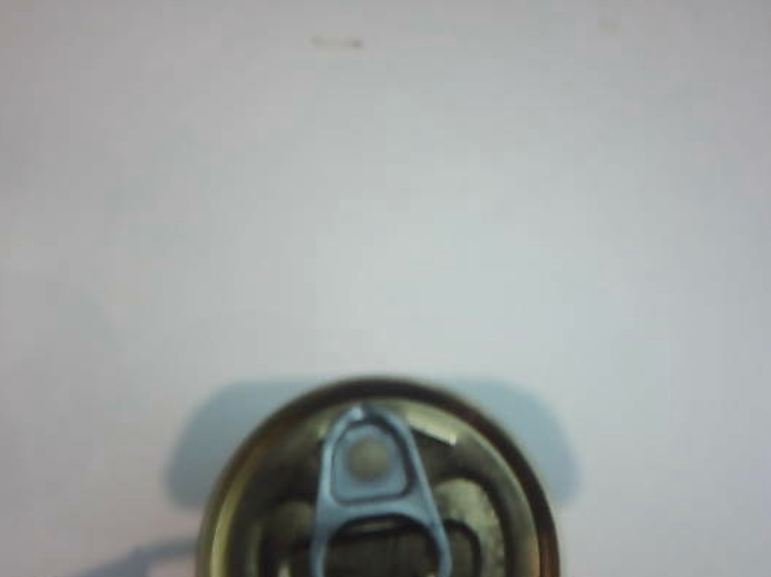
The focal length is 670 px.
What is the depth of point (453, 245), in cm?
15.7
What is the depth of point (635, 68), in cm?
16.8
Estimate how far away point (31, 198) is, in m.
0.172
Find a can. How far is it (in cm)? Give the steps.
Pixel: (378, 554)
Opposite edges: (200, 541), (557, 541)
Apparent size = 557 − 200 = 357 px
True size ≈ 5.4 cm
Depth = focal length × true size ÷ apparent size = 670 × 5.4 ÷ 357 = 10.1 cm
